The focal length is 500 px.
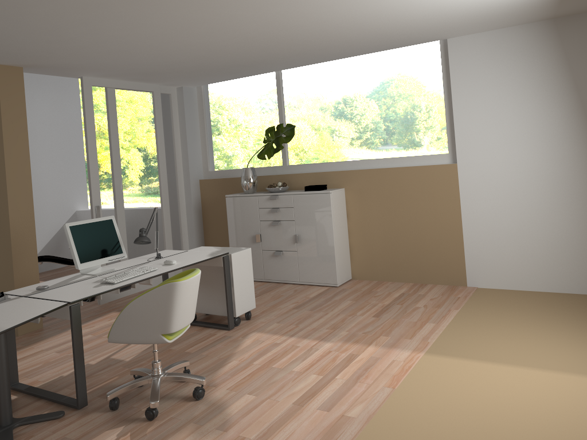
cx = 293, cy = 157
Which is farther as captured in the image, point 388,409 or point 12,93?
point 12,93

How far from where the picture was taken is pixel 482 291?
513cm

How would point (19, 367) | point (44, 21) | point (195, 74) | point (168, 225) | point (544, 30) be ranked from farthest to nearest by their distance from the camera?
1. point (168, 225)
2. point (195, 74)
3. point (544, 30)
4. point (19, 367)
5. point (44, 21)

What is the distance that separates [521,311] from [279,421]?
8.49 feet

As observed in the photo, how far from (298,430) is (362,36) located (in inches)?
138

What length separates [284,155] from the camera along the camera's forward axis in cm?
656

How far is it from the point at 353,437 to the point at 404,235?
126 inches

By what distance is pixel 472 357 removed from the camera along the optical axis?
3.54m

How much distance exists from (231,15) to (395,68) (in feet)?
8.16

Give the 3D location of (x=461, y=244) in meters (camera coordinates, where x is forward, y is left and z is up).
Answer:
(5.34, -1.78, -0.92)

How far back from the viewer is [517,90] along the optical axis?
4998mm

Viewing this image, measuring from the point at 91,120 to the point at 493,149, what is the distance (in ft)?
14.6

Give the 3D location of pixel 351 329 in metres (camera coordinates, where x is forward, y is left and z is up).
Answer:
(4.31, -0.49, -1.46)

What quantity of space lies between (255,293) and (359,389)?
270 centimetres

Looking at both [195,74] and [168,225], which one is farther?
[168,225]

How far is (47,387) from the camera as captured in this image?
3610mm

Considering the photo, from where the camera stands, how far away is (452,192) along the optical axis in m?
5.37

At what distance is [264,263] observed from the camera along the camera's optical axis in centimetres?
621

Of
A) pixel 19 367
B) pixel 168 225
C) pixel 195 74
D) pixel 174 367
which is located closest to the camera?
pixel 174 367

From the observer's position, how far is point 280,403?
122 inches

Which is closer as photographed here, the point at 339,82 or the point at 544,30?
the point at 544,30

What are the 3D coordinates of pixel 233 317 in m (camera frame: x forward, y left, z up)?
(4.56, 0.54, -1.44)

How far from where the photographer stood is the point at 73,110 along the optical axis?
878 cm
